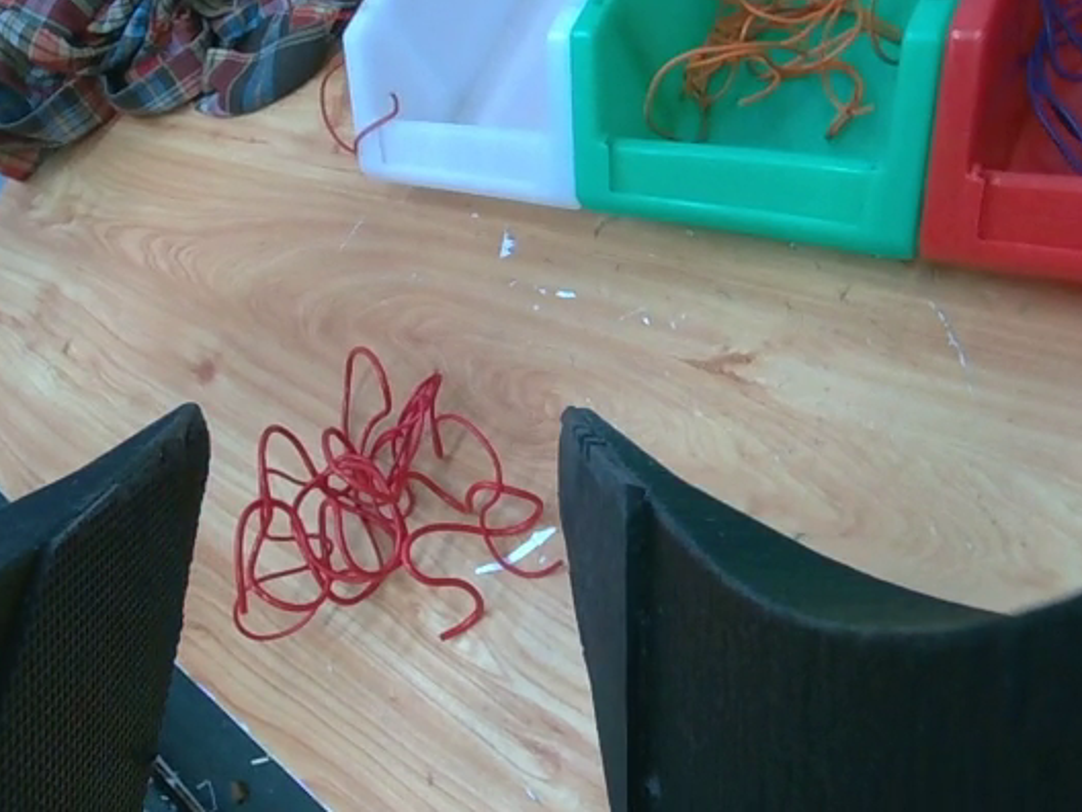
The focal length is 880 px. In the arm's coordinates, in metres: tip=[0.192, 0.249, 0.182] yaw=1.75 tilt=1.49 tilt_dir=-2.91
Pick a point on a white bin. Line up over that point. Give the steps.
White bin: at (455, 37)
Spot straight below the gripper: (680, 657)
Gap right in the image ≈ -0.053 m
Gap up in the image ≈ 0.292 m
Image right, in the arm's axes = (cos(yaw), sin(yaw)) = (cos(1.75), sin(1.75)) = (-0.178, 0.984)
Image up, in the arm's axes = (-sin(yaw), cos(yaw)) = (-0.984, -0.178)
Move = gap right × image right + gap up × image up = -0.053 × (-0.178, 0.984) + 0.292 × (-0.984, -0.178) = (-0.278, -0.104) m
Target = tip + move = (0.192, 0.249) + (-0.278, -0.104) = (-0.086, 0.145) m
Distance to move = √((-0.278)² + (-0.104)²) = 0.297 m
Already lined up (within 0.02 m)? 0.297 ≥ 0.02, so no
